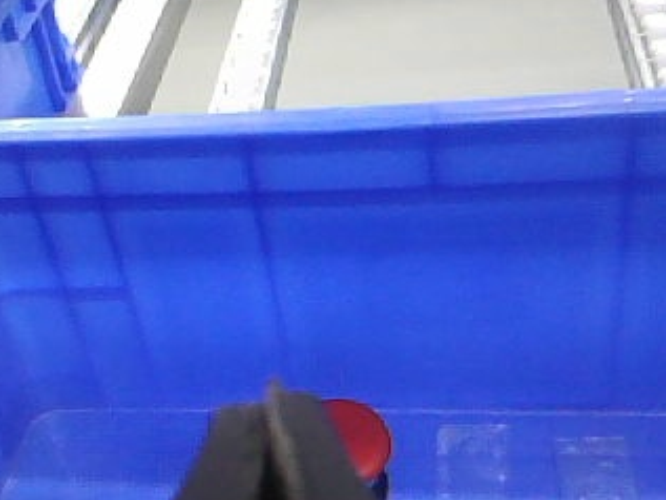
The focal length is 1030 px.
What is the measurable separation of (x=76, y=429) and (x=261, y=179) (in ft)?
0.55

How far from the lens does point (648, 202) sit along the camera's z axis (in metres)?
0.38

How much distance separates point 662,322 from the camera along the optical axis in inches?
16.54

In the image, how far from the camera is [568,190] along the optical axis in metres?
0.38

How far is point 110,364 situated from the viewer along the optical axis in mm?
463

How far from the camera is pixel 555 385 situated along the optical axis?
44.8 centimetres

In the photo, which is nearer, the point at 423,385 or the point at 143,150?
the point at 143,150

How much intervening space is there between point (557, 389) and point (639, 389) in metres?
0.03

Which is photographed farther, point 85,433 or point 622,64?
point 622,64

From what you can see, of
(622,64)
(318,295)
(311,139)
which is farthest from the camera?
(622,64)

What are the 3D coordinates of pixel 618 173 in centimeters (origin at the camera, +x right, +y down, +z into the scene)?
(10.2, -2.8, 37.6)

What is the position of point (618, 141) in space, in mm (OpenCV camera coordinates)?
(99, -38, 367)

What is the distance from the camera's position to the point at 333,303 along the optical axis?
42.8 cm

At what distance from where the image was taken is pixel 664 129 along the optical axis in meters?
0.36

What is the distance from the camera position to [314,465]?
0.10 metres

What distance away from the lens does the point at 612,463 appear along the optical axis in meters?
0.44

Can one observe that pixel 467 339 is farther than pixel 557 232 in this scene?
Yes

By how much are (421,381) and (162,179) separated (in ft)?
0.48

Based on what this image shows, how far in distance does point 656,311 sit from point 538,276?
4.9cm

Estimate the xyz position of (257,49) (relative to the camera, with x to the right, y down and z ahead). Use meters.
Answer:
(-0.057, -0.151, 0.763)

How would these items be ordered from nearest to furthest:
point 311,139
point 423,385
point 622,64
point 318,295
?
point 311,139
point 318,295
point 423,385
point 622,64

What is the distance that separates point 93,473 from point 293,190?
0.545 ft

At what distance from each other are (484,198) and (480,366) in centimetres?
9.0
